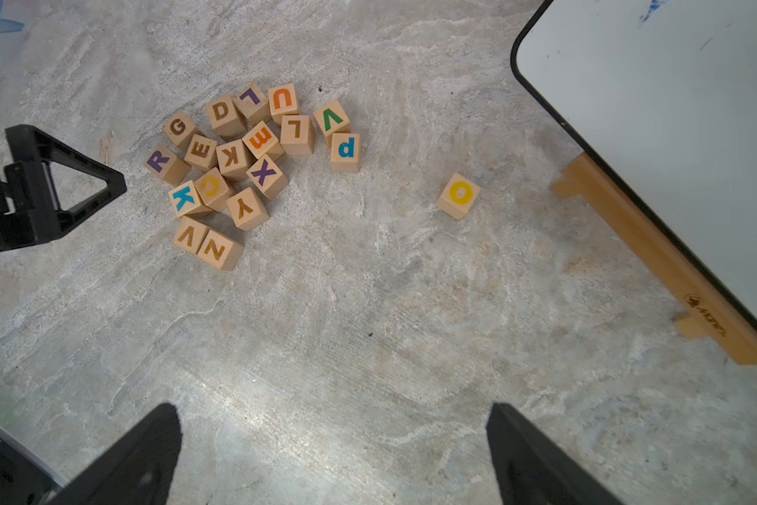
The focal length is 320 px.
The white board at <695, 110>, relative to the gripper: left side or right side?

My answer: right.

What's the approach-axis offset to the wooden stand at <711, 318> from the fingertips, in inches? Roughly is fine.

Estimated 5in.

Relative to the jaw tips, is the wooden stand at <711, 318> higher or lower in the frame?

The wooden stand at <711, 318> is higher in the frame.

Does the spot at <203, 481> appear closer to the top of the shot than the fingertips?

No.

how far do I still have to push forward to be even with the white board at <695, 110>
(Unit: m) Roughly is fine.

Around 0.18m to go.

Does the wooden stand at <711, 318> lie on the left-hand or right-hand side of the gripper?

I'm going with right.

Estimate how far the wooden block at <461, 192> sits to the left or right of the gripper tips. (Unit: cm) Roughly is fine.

About 12cm right.

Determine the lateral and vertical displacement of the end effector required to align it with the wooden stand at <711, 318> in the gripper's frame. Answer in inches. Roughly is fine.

The sideways and vertical offset from the gripper's axis to the wooden stand at <711, 318> is 11in right and 3in down.

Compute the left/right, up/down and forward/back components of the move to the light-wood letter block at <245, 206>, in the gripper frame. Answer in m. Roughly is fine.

Move the gripper 0.10m left, 0.04m down and 0.25m forward.

